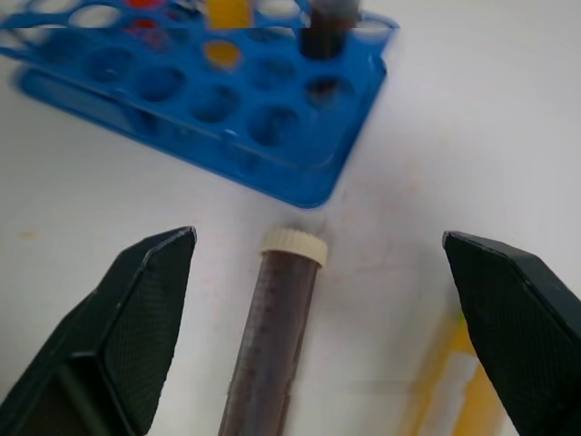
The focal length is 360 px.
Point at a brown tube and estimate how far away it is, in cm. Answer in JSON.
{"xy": [255, 411], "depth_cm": 15.5}
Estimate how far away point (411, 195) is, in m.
0.219
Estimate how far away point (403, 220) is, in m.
0.214
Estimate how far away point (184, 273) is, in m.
0.093
